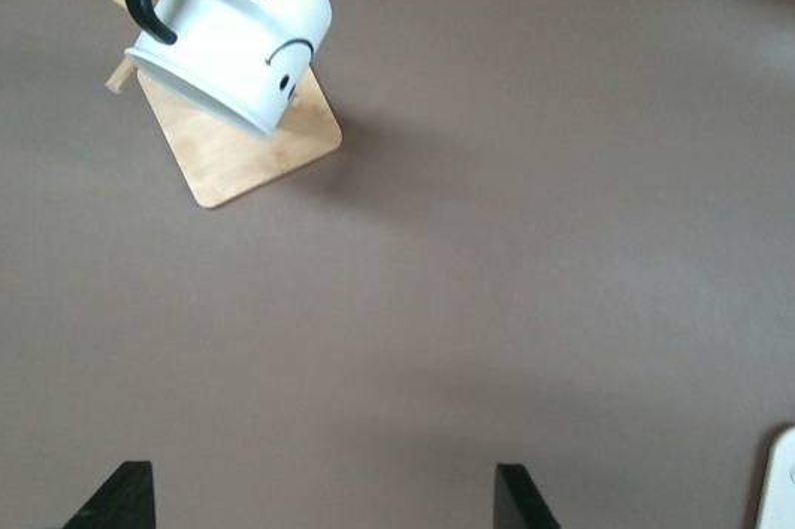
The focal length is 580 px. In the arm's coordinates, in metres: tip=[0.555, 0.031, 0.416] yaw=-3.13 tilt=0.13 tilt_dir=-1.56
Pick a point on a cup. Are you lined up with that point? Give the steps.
Cup: pixel (233, 51)
Going straight down, the gripper lands at: (351, 354)
Error right in the picture ≈ -0.051 m
Error up in the picture ≈ 0.185 m
Picture right, in the arm's axes = (cos(yaw), sin(yaw)) = (cos(-3.13), sin(-3.13)) = (-1.000, -0.012)
Picture up, in the arm's axes = (-sin(yaw), cos(yaw)) = (0.012, -1.000)
Move = error right × picture right + error up × picture up = -0.051 × (-1.000, -0.012) + 0.185 × (0.012, -1.000) = (0.053, -0.184) m
Goal = tip + move = (0.555, 0.031) + (0.053, -0.184) = (0.608, -0.153) m
Length of the move = √(0.053² + (-0.184)²) = 0.191 m
Lined up (within 0.02 m)? 0.191 ≥ 0.02, so no
